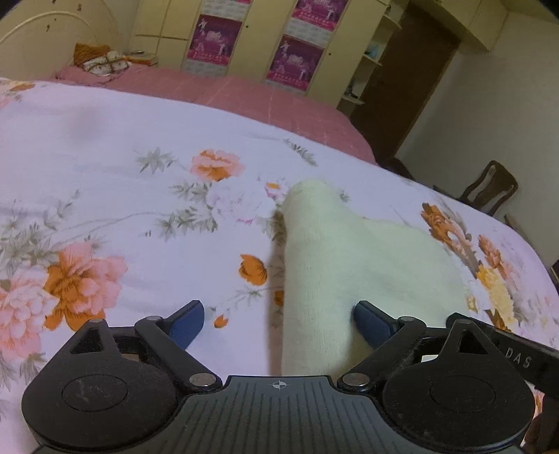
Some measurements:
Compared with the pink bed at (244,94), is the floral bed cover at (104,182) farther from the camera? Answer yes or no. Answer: No
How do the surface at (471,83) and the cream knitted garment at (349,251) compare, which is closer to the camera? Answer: The cream knitted garment at (349,251)
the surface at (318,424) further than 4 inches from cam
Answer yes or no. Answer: No
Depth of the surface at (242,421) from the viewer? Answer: 0.047 metres
